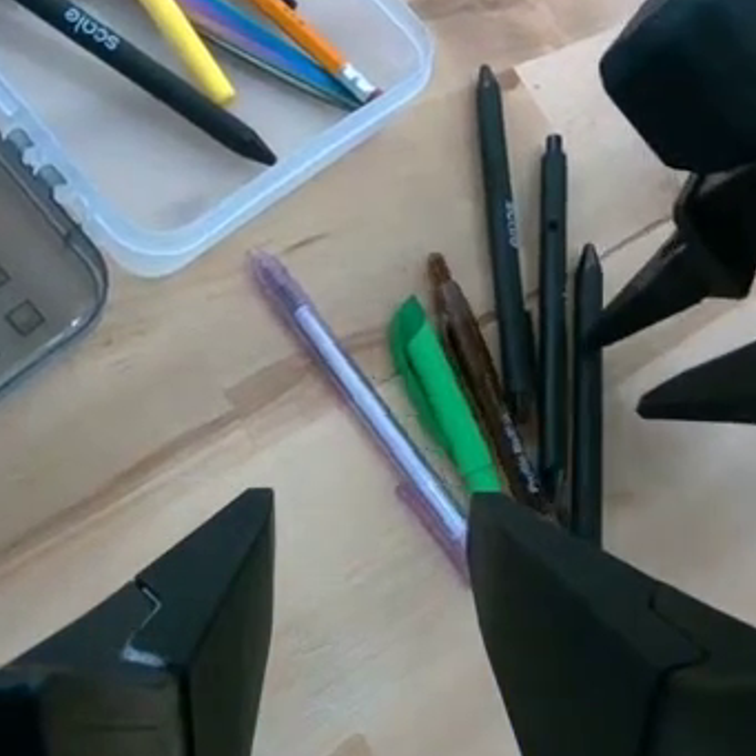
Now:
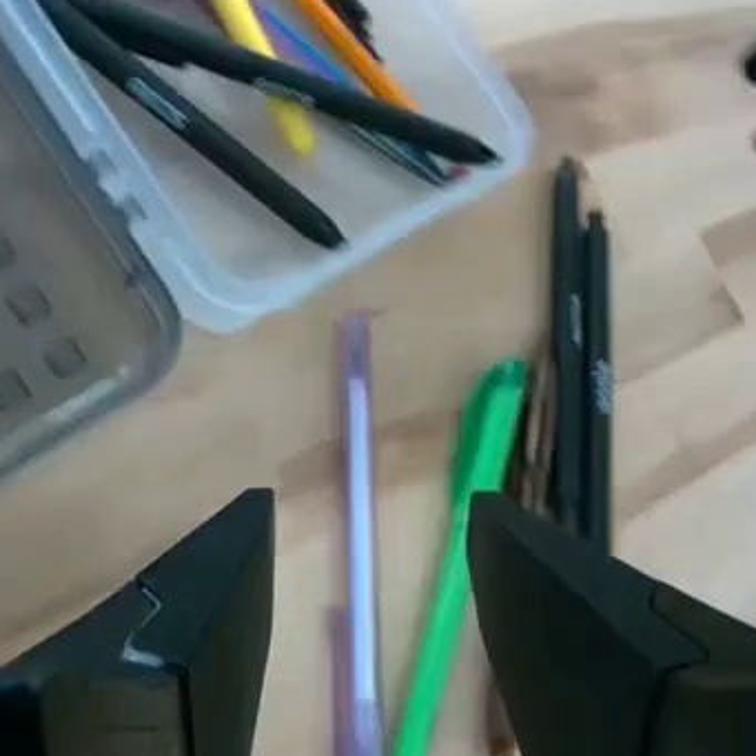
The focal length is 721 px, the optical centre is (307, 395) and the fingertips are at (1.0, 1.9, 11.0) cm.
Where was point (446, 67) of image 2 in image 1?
[355, 0]
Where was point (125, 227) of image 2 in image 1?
[51, 195]
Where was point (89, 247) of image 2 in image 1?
[30, 217]
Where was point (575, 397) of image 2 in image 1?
[515, 306]
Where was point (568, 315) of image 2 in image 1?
[504, 222]
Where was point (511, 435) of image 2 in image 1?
[448, 362]
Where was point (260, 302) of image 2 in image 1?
[192, 244]
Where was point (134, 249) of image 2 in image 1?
[62, 214]
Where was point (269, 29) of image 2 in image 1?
out of view
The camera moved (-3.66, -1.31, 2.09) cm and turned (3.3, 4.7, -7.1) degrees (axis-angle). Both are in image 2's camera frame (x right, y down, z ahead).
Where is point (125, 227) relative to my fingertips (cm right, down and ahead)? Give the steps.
Same point in image 1: (51, 195)
Lens distortion: small
Corrected for the turn = (51, 195) rotated by (-3.3, -4.7, 7.1) degrees = (12, 199)
Parallax in x = 12 - 125 = -113 px
Pixels from centre = 12 - 307 = -295 px
Depth = (focal length × move right - pixels from centre × move ahead) / parallax = (721 × (-3.66) - (-295) × 2.09) / (-113) = (-2638.86 - (-616.55)) / (-113) = -2022.31 / (-113) = 17.9 cm
Right of the camera = (x - centre x) × depth / focal length = (125 - 307) × 17.9 / 721 = -4.5 cm
Down from the camera = (y - centre y) × depth / focal length = (227 - 395) × 17.9 / 721 = -4.2 cm
From the fingertips = (right, down, depth) - fingertips = (-4.5, -4.2, 17.9) - (1.0, 1.9, 11.0) = (-5.5, -6.1, 6.9) cm
Between the fingers? no
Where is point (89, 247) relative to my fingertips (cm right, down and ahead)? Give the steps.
Same point in image 1: (30, 217)
Lens distortion: small
Corrected for the turn = (30, 217) rotated by (-3.3, -4.7, 7.1) degrees = (-13, 218)
Parallax in x = -13 - 89 = -102 px
Pixels from centre = -13 - 307 = -320 px
Depth = (focal length × move right - pixels from centre × move ahead) / parallax = (721 × (-3.66) - (-320) × 2.09) / (-102) = (-2638.86 - (-668.8)) / (-102) = -1970.06 / (-102) = 19.3 cm
Right of the camera = (x - centre x) × depth / focal length = (89 - 307) × 19.3 / 721 = -5.8 cm
Down from the camera = (y - centre y) × depth / focal length = (247 - 395) × 19.3 / 721 = -4.0 cm
From the fingertips = (right, down, depth) - fingertips = (-5.8, -4.0, 19.3) - (1.0, 1.9, 11.0) = (-6.8, -5.9, 8.3) cm
Between the fingers? no
